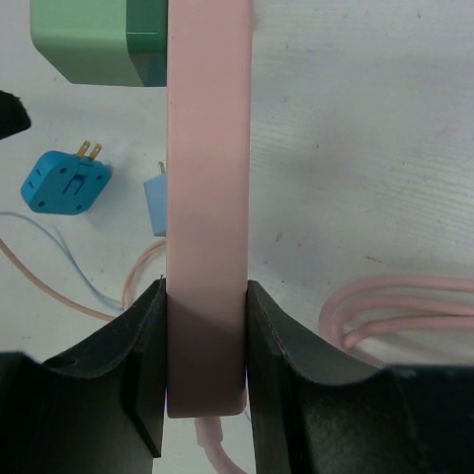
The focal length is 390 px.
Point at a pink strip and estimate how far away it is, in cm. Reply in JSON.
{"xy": [208, 30], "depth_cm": 12.1}
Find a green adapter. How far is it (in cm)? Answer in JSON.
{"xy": [99, 41], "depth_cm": 12.3}
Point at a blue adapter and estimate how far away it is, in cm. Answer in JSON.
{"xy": [63, 183], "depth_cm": 31.6}
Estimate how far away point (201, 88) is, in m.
0.121
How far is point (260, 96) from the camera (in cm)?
27.8
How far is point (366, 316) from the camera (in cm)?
23.9
